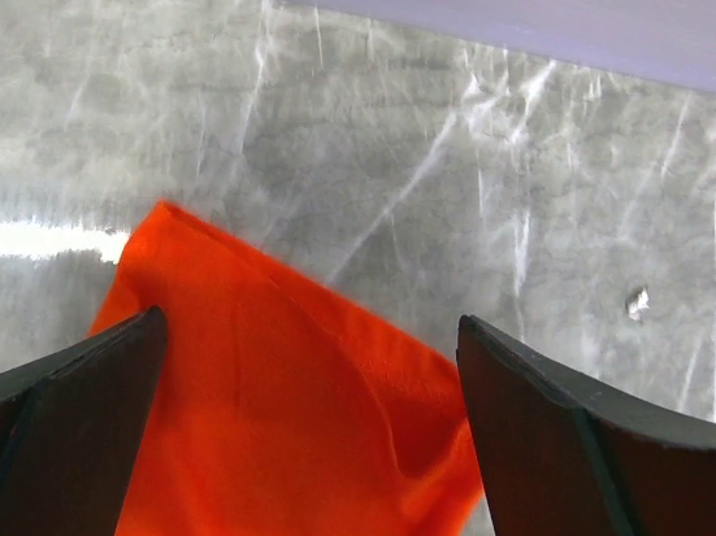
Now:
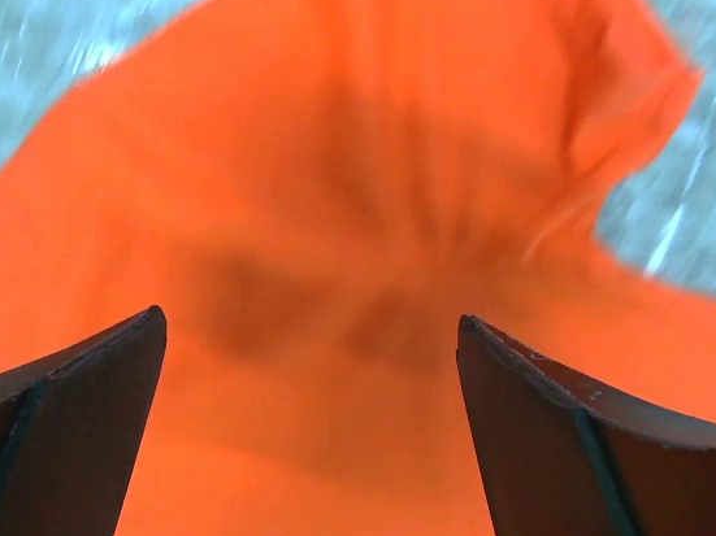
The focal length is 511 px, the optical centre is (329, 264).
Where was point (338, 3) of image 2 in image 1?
hidden
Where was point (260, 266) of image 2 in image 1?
out of view
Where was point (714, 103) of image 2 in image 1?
hidden
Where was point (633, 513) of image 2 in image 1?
on the gripper
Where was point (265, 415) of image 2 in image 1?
out of view
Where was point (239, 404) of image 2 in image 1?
out of view
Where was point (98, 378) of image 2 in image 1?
on the gripper
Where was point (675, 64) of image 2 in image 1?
hidden
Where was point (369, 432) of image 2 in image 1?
out of view
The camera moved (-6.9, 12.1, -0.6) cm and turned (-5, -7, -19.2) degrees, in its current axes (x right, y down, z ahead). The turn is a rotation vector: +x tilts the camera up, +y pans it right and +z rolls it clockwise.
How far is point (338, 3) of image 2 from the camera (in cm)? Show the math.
Match in image 1: hidden, so can't triangulate
Depth by eye ≈ 17.5 cm
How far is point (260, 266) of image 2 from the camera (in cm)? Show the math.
Match in image 1: out of view, so can't triangulate
Depth by eye ≈ 19.3 cm
